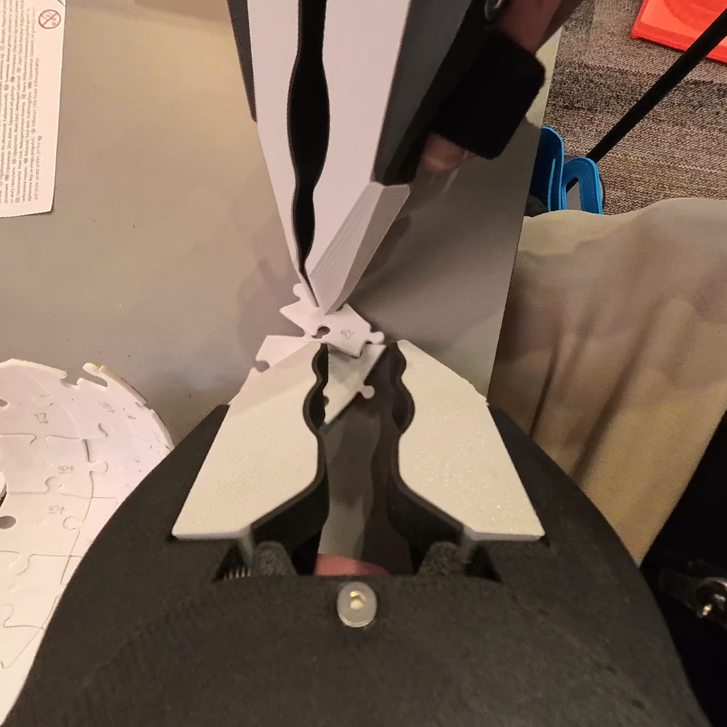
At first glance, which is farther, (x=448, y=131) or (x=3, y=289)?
(x=3, y=289)

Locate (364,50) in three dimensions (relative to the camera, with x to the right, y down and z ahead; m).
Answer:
(0.000, -0.069, 0.075)

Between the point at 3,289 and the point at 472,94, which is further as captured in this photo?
the point at 3,289

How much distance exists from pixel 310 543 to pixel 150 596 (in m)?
0.092

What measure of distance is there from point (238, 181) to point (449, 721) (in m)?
0.194

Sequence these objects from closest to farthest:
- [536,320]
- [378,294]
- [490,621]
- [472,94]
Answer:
1. [490,621]
2. [472,94]
3. [378,294]
4. [536,320]

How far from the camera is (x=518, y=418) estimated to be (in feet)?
0.543

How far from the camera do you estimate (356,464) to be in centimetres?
14.0

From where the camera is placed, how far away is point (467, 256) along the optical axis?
0.151 metres

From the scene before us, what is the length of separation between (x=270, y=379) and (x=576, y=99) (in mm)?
1238

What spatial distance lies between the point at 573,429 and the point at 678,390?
1.60 inches

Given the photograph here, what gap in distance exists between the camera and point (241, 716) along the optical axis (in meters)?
0.038

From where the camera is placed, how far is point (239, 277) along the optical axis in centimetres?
15.5

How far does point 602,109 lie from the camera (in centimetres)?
91.3

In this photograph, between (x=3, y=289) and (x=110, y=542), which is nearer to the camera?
(x=110, y=542)

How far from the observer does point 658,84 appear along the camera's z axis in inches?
22.47

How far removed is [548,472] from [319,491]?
0.051m

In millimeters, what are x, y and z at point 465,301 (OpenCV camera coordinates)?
(44, -27, 147)

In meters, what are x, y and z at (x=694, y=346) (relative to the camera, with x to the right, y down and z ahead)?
(0.137, -0.007, 0.140)

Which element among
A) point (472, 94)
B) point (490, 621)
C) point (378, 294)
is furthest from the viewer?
point (378, 294)

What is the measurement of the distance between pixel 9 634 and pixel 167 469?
126 millimetres

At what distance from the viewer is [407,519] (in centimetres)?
7.0

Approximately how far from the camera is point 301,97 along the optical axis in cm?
9.8
